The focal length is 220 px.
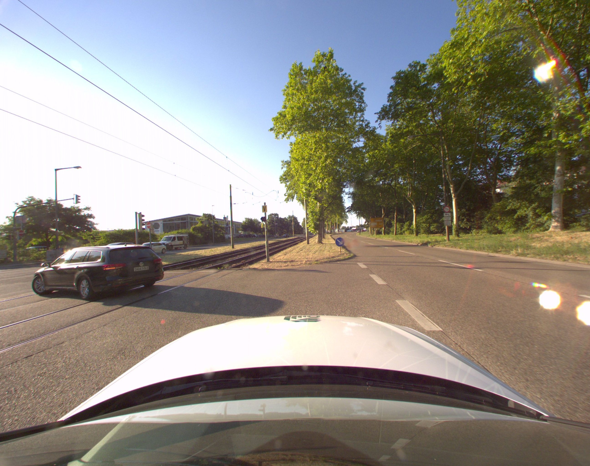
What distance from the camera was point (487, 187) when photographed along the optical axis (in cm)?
3241

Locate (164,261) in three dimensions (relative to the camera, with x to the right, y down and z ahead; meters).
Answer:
(-4.20, 0.91, 6.88)

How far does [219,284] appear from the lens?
7019 millimetres

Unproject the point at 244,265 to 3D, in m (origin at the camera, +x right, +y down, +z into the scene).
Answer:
(-3.11, 1.93, 12.64)

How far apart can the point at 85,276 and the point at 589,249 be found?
17.3 metres

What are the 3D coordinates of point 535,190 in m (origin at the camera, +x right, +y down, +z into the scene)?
(19.13, -3.30, 17.85)

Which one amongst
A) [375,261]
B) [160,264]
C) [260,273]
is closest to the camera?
[160,264]

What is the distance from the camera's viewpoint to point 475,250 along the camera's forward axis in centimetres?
1378

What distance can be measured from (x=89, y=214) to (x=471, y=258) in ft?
124

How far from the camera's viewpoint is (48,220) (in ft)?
78.8

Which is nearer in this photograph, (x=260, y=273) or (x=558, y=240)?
(x=260, y=273)

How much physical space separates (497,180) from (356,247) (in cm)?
2362

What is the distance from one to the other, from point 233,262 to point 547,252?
621 inches

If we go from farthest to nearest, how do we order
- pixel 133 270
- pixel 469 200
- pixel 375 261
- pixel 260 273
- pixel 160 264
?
pixel 469 200
pixel 375 261
pixel 260 273
pixel 160 264
pixel 133 270

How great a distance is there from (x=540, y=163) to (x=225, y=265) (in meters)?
25.2

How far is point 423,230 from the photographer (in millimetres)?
43470

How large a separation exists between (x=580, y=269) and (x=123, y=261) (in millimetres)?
14238

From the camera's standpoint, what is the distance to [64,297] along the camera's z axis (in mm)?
6476

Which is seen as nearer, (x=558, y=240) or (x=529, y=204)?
(x=558, y=240)

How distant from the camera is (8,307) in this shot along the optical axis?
226 inches

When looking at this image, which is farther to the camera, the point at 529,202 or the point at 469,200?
the point at 469,200

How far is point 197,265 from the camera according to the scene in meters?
13.9

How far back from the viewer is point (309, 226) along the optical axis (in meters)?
25.3
